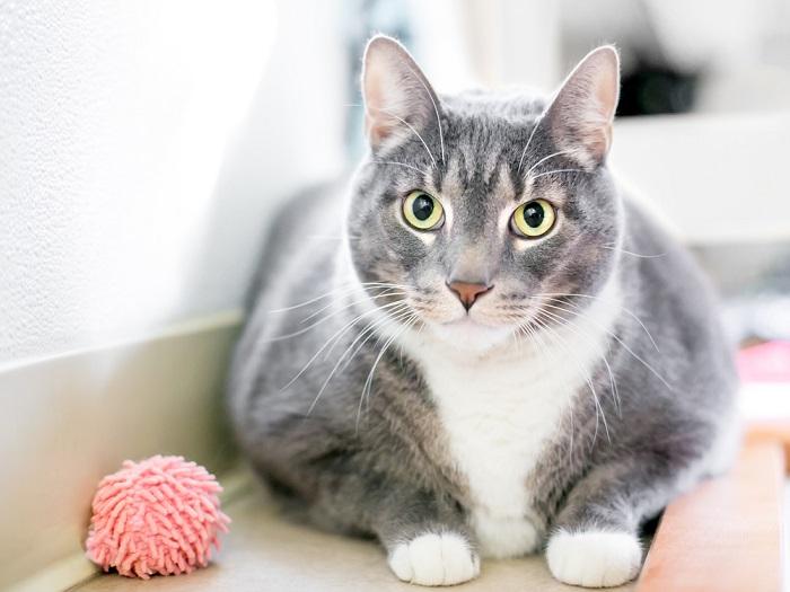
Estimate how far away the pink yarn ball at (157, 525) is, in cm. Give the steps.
Opposite edges: (90, 518), (230, 519)
Physical size ≈ 5.5 cm
Apparent size = sqrt((230 - 90)^2 + (519 - 518)^2) = 140 px
Focal length ≈ 1040 px
Distance = focal length * physical size / apparent size = 1040 * 5.5 / 140 = 40.9 cm
